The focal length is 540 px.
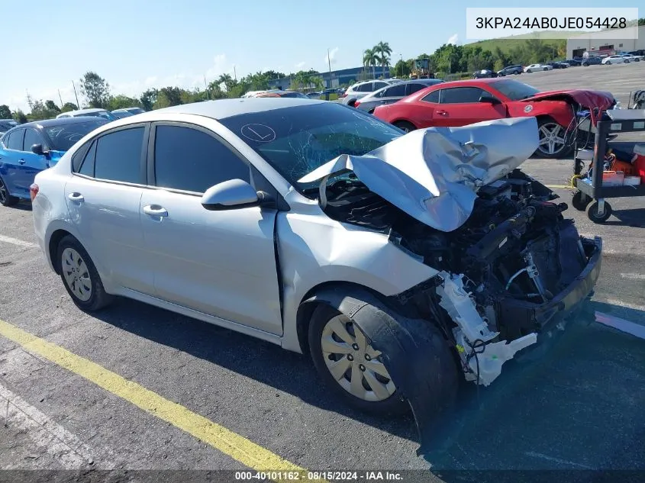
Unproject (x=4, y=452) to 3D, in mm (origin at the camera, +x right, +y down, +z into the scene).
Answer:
(-1834, 1218, 3117)

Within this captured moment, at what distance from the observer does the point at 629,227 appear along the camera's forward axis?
231 inches

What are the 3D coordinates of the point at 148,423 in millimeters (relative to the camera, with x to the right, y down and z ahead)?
(-1045, 1096, 3250)

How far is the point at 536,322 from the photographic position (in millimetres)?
2832

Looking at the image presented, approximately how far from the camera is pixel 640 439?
8.78 feet

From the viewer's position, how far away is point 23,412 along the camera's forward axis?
3506 millimetres

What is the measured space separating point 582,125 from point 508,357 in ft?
14.7

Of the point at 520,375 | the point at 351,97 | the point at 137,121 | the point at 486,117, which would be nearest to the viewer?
the point at 520,375

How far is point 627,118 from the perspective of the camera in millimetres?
5484

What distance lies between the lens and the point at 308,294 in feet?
10.1

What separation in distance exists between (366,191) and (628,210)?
15.3ft

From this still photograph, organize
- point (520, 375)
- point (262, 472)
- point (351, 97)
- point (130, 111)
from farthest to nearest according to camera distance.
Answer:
point (130, 111)
point (351, 97)
point (520, 375)
point (262, 472)

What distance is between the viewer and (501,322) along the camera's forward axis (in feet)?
9.59

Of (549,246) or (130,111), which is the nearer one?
(549,246)

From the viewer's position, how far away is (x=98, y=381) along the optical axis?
378 centimetres

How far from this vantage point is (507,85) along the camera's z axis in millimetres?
11328

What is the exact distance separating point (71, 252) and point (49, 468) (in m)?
2.30

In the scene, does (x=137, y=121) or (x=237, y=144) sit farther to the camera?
(x=137, y=121)

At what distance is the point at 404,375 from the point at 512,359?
906mm

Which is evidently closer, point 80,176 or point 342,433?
point 342,433

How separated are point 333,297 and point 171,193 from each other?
5.06ft

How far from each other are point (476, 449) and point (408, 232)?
46.0 inches

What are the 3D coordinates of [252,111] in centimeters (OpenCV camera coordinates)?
(-51, -94, 389)
